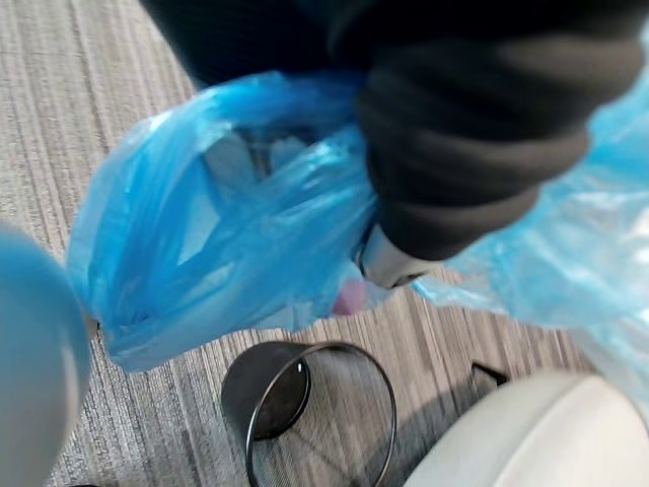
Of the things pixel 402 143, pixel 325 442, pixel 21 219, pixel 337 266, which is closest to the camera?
pixel 402 143

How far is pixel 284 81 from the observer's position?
0.069m

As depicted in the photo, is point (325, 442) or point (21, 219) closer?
point (21, 219)

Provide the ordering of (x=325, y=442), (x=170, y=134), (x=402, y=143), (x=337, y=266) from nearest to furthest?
(x=402, y=143) → (x=170, y=134) → (x=337, y=266) → (x=325, y=442)

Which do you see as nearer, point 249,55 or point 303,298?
point 249,55

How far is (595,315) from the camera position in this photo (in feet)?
0.359

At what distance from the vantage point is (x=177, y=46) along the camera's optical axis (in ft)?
0.222

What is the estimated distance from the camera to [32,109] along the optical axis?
43.8 centimetres

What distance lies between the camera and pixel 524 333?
1050 mm

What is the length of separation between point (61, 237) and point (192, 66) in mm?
513

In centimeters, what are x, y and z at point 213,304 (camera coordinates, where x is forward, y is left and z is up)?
(10.3, 4.1, -1.8)

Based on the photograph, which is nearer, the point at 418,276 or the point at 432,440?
the point at 418,276

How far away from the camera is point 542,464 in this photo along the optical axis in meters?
0.468

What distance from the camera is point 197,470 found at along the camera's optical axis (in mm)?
491

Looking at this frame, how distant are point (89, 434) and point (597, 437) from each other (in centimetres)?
78.3

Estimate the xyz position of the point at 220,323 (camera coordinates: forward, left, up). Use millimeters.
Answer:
(109, 40, -26)

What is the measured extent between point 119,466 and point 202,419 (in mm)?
119

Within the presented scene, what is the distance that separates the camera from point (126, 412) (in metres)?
0.452

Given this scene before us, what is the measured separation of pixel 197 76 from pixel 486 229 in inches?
2.96

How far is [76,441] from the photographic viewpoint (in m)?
0.417

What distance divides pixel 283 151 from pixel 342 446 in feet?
2.295

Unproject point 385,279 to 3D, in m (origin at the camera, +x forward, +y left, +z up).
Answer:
(0.094, -0.016, -0.009)

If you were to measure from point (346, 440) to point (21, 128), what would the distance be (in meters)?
0.768
